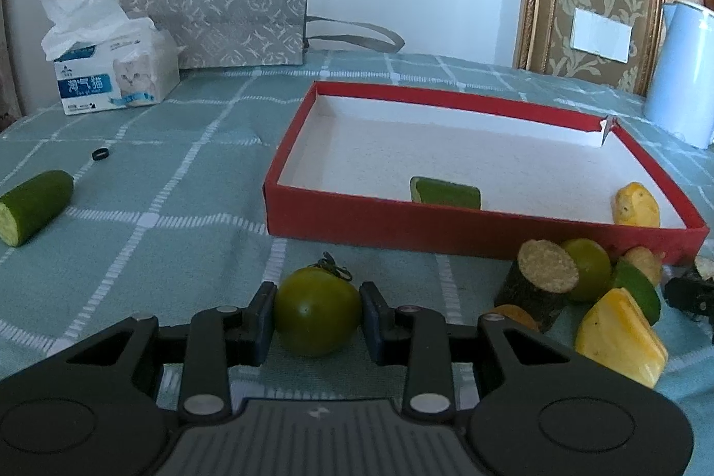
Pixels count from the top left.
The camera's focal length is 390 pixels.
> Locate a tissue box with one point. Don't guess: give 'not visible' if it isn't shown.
(x=116, y=72)
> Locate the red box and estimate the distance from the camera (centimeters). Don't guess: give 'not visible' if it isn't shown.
(x=476, y=224), 18.9 centimeters
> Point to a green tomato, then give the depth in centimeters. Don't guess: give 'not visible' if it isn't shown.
(x=317, y=310), 12.9 centimeters
